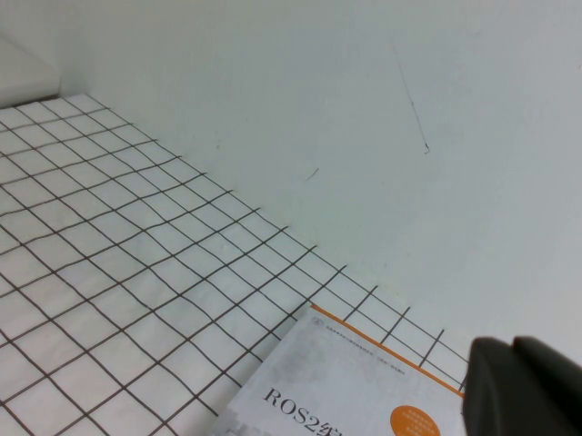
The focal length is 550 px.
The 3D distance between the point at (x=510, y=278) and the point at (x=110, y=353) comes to forty-three centimetres.
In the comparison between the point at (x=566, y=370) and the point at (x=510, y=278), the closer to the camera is the point at (x=566, y=370).
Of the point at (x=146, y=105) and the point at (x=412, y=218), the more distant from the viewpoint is the point at (x=146, y=105).
